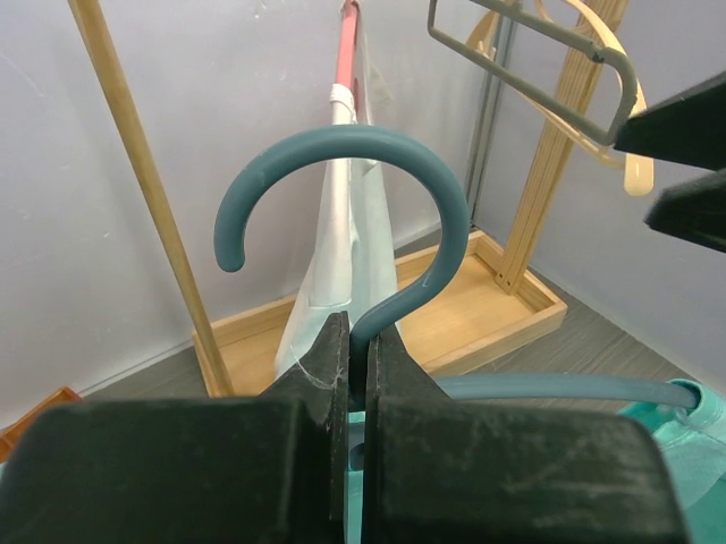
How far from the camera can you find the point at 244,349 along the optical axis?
0.72 m

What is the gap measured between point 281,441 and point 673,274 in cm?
84.6

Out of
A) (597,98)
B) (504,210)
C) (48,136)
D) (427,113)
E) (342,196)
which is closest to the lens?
(342,196)

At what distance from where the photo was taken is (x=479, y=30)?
63.3 centimetres

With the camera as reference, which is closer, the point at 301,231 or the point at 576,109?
the point at 576,109

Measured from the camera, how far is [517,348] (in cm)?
73.1

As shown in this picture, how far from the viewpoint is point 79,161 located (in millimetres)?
512

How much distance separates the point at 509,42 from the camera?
78.9 cm

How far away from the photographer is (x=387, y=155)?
89 mm

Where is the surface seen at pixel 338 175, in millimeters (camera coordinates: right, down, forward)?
(-17, -66, 299)

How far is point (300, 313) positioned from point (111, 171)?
1.195 feet

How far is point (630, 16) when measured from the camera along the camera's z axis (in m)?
0.62

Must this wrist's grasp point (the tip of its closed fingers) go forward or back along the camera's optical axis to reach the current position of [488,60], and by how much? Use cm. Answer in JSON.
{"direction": "forward", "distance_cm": 35.7}

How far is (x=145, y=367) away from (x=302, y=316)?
19.38 inches

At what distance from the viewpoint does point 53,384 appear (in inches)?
25.49

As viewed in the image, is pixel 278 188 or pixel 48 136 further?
pixel 278 188

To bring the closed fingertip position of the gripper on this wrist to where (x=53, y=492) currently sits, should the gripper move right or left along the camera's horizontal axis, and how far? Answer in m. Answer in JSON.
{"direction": "left", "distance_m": 0.019}

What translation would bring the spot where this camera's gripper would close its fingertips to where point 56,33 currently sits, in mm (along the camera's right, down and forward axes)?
(-304, -257, 290)

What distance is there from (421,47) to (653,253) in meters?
0.51

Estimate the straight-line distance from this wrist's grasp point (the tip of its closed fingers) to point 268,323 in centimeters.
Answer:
61.5

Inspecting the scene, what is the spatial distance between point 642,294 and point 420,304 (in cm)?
80.6

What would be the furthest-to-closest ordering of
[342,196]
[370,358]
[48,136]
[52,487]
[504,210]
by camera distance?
1. [504,210]
2. [48,136]
3. [342,196]
4. [370,358]
5. [52,487]

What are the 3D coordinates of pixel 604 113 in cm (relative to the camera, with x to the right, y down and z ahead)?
(38.7, -25.8, 70.8)

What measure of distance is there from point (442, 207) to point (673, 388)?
130 mm

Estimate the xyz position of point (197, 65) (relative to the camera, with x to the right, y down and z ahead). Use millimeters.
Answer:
(-200, -252, 532)

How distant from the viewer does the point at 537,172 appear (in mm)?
658

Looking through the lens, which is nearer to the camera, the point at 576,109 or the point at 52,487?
the point at 52,487
